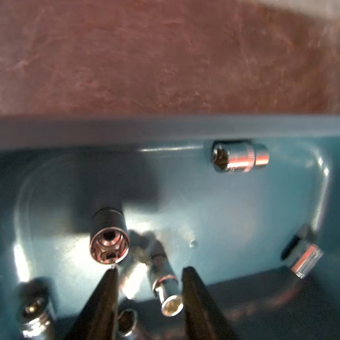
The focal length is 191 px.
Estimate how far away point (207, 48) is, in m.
0.10
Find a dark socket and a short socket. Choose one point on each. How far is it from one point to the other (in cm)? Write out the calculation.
Dark socket: at (109, 238), depth ≈ 9.4 cm
Short socket: at (240, 156), depth ≈ 10.8 cm
Difference across the image ≈ 8.1 cm
Depth difference = 10.8 − 9.4 = 1.4 cm
Distance = √(difference across the image² + depth difference²) = √(8.1² + 1.4²) = 8.2 cm
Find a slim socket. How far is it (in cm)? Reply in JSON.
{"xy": [167, 292], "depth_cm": 10.4}
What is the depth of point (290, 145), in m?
0.13
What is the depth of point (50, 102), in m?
0.09
